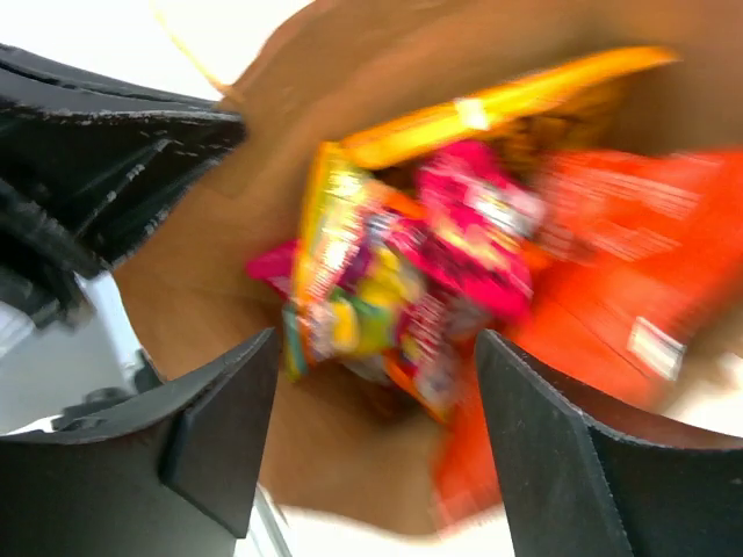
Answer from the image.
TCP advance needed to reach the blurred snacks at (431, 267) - 3.3 inches.
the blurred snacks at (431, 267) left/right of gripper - Right.
